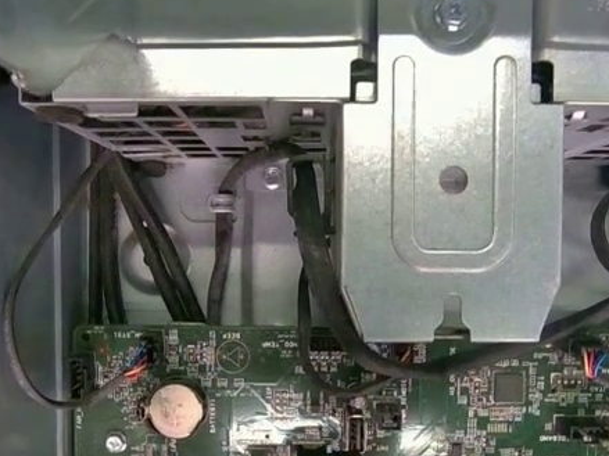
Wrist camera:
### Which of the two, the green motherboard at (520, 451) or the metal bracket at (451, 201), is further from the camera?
The green motherboard.

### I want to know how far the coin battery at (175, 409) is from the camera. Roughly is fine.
19 cm.

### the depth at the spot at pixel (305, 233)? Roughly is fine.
13 cm.

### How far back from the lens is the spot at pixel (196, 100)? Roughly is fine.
13 cm.

